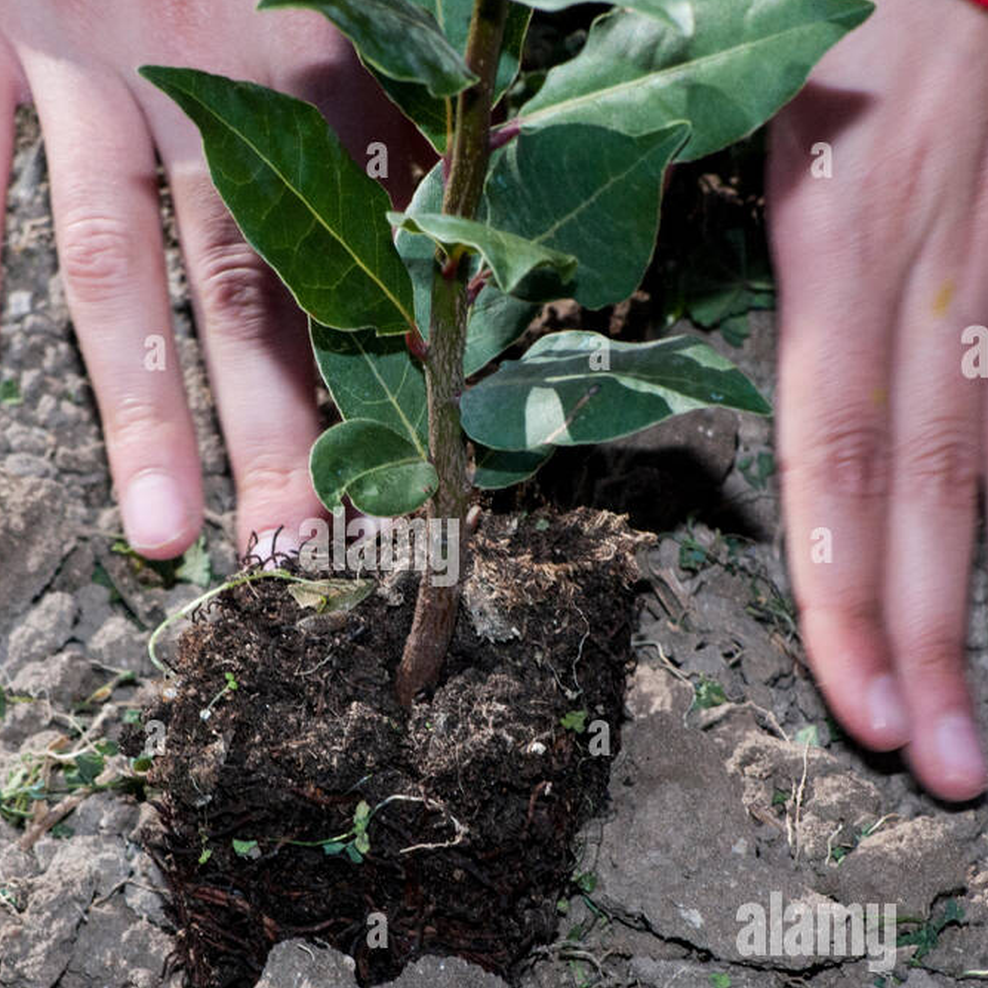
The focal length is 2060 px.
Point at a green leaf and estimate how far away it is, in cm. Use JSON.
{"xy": [698, 64], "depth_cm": 29.7}
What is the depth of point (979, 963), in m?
0.39
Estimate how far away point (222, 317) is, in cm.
45.5
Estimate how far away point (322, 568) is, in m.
0.37
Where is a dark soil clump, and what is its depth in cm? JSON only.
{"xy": [409, 772], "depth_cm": 35.5}
